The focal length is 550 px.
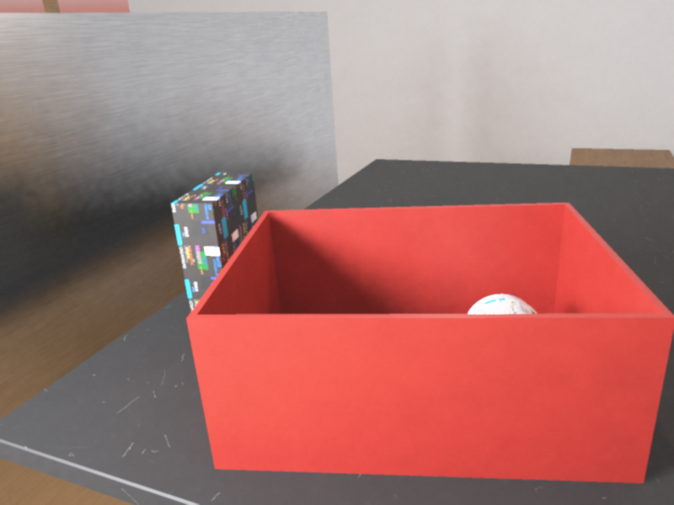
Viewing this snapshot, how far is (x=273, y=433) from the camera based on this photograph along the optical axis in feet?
1.701

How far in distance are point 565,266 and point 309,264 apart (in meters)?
0.338

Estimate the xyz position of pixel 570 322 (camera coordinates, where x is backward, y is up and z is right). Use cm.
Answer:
(-44.1, -5.7, 18.8)

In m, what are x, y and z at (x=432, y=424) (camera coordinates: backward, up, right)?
(-0.494, -0.155, 0.086)

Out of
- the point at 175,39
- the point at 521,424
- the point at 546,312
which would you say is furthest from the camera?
the point at 175,39

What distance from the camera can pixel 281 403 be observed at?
50.4cm

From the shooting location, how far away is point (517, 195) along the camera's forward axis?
4.279ft

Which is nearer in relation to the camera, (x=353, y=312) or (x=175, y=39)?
(x=353, y=312)

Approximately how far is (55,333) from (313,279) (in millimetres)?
431

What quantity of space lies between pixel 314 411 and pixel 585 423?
0.238 metres

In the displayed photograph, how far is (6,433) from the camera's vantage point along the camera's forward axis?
24.20 inches

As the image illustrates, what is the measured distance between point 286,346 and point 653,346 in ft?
0.987

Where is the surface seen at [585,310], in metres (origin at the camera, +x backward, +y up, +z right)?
(-0.626, -0.067, 0.283)

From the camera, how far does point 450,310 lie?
0.775m

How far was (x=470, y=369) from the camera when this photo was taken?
468 millimetres

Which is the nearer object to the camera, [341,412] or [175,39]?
[341,412]

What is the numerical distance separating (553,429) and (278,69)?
1.181 m

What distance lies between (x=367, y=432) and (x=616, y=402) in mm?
216

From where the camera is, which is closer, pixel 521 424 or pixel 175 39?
pixel 521 424

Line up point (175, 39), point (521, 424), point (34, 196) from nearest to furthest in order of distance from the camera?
point (521, 424)
point (34, 196)
point (175, 39)

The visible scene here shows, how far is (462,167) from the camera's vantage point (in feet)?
5.213

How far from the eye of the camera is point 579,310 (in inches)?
25.50

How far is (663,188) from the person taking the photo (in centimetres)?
128.1
